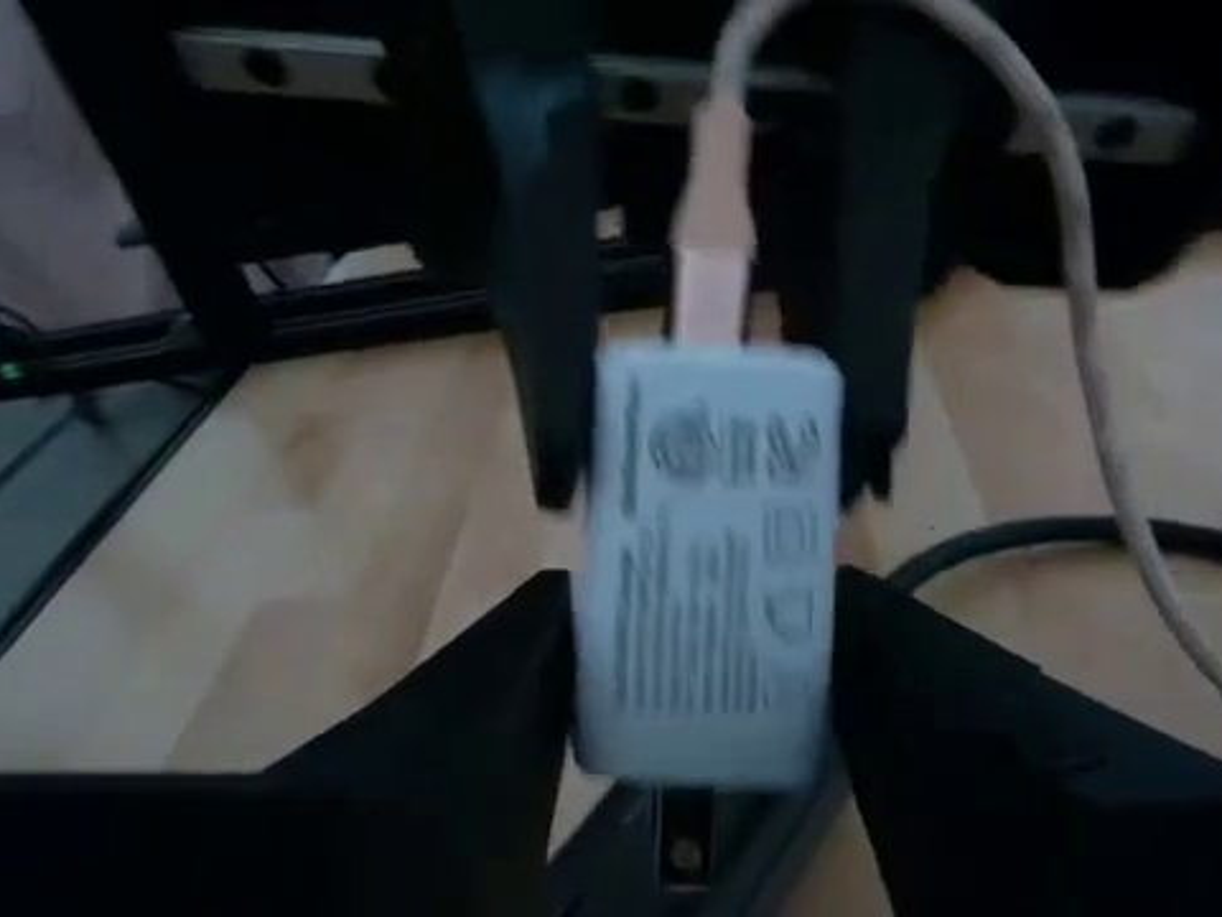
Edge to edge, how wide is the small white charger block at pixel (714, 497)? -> About 2.6 centimetres.
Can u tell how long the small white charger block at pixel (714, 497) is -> About 4.6 centimetres.
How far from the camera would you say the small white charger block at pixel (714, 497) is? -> About 8.6 centimetres.
